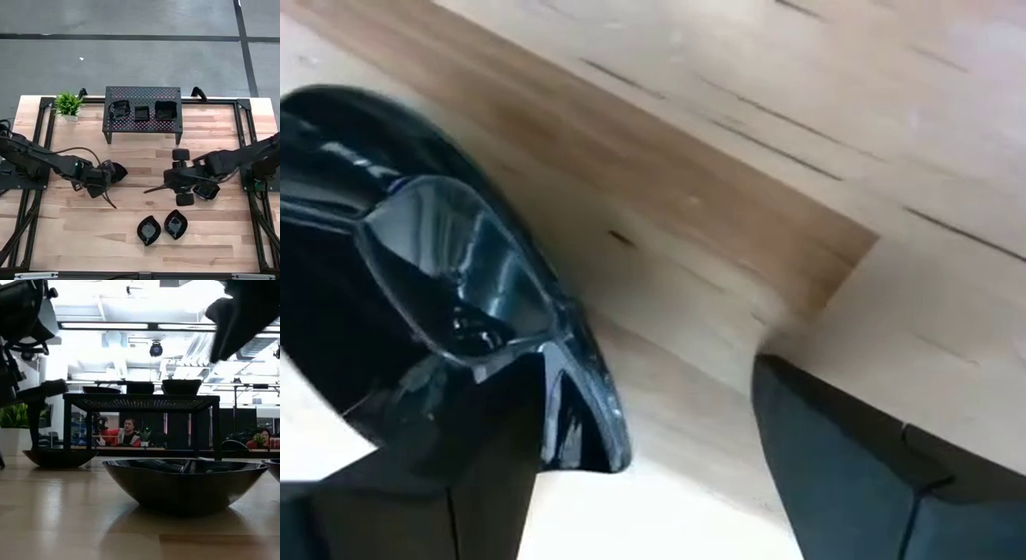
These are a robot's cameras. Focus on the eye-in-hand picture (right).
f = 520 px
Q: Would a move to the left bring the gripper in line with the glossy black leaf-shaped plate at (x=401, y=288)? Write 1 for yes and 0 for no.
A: 1
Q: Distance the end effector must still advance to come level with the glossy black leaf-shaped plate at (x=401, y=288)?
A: About 0.6 cm along the axis.
